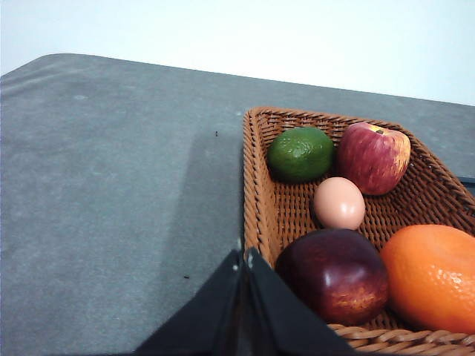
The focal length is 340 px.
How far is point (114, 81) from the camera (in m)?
0.593
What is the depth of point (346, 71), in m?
0.721
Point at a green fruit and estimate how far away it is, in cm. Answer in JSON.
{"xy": [300, 153], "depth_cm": 33.5}
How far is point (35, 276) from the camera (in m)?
0.241
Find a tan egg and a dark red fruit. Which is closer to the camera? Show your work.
Tan egg: pixel (339, 202), depth ≈ 28.8 cm
Dark red fruit: pixel (334, 275), depth ≈ 19.2 cm
Compare the depths: 19.2 < 28.8
Answer: dark red fruit
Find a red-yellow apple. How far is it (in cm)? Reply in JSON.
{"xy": [372, 156], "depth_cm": 32.9}
